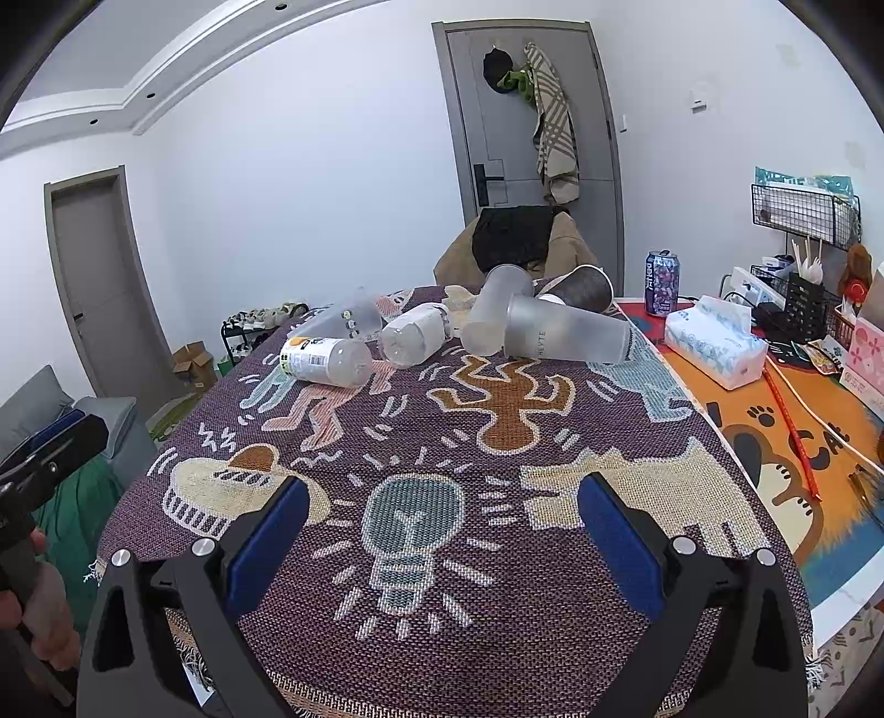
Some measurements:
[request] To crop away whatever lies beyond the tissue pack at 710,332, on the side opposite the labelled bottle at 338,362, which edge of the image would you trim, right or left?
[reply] right
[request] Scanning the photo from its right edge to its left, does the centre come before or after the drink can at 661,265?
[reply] after
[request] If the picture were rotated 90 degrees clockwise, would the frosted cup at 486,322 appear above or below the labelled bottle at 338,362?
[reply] below
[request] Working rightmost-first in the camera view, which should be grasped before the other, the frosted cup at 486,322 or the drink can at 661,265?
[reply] the drink can
